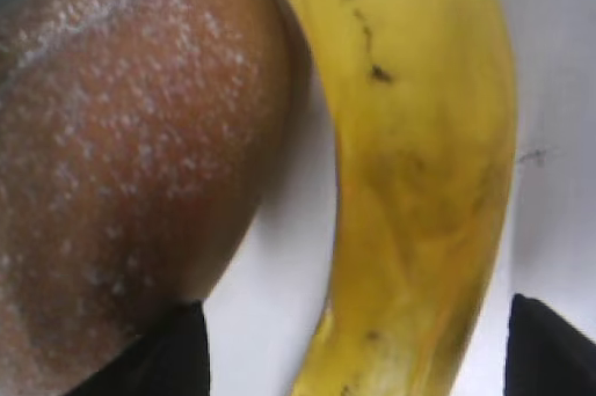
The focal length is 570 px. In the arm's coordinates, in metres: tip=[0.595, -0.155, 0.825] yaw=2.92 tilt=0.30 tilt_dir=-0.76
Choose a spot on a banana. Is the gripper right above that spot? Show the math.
Banana: at (393, 231)
Spot straight below the gripper: (355, 340)
Offset right in the image ≈ 0.009 m
Offset up in the image ≈ 0.026 m
Image right, in the arm's axes = (cos(yaw), sin(yaw)) = (cos(2.92), sin(2.92)) = (-0.976, 0.220)
Image up, in the arm's axes = (-sin(yaw), cos(yaw)) = (-0.220, -0.976)
Move = offset right × image right + offset up × image up = 0.009 × (-0.976, 0.220) + 0.026 × (-0.220, -0.976) = (-0.015, -0.023) m
Goal = tip + move = (0.595, -0.155) + (-0.015, -0.023) = (0.580, -0.178) m
Length of the move = √((-0.015)² + (-0.023)²) = 0.027 m
Lined up (within 0.02 m)? 0.027 ≥ 0.02, so no
